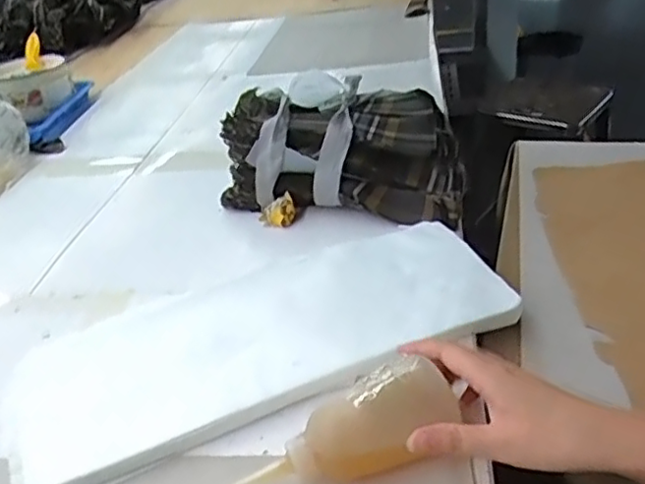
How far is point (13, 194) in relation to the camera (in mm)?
879

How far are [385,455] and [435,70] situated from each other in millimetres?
731

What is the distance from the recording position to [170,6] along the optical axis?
1837 millimetres

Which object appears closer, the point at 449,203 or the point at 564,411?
the point at 564,411

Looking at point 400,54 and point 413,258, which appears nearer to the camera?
point 413,258

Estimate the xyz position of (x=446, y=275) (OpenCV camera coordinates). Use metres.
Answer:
(0.116, 0.032, 0.605)

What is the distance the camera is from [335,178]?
724 mm

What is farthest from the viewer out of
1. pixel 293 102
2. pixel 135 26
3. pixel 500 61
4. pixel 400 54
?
pixel 500 61

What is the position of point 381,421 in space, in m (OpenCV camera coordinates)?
(0.039, 0.118, 0.427)

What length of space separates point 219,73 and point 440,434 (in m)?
1.00

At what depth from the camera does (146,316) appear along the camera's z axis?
2.077 feet

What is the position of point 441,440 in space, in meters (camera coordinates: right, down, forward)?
(0.076, 0.126, 0.412)

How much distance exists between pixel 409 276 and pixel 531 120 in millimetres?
1097

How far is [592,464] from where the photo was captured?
15.25 inches

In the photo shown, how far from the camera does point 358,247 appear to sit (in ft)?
2.14

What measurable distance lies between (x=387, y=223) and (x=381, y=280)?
112 millimetres

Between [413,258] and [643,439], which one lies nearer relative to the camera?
[643,439]

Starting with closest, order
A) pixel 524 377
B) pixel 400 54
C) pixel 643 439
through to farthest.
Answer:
1. pixel 643 439
2. pixel 524 377
3. pixel 400 54

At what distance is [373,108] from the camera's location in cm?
77.8

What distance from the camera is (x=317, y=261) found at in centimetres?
63.5

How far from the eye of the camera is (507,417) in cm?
40.4

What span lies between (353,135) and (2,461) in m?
0.47

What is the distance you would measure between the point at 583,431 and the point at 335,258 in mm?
303
